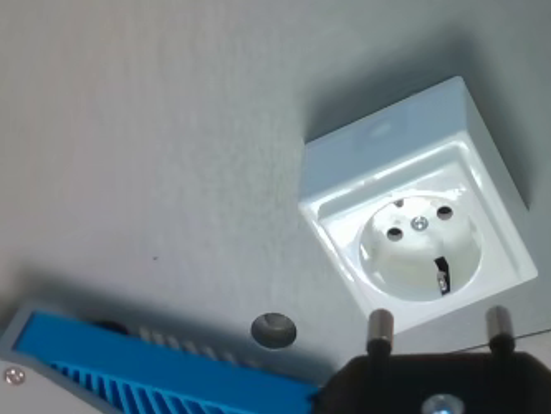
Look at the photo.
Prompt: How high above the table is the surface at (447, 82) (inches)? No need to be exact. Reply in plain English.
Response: Measured up from the table, the surface at (447, 82) is at 0 inches.

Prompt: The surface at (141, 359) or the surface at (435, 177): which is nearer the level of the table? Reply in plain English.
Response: Of the surface at (141, 359) and the surface at (435, 177), the surface at (141, 359) is lower.

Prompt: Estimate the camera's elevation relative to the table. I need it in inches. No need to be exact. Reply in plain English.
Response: The camera is 13 inches above the table.

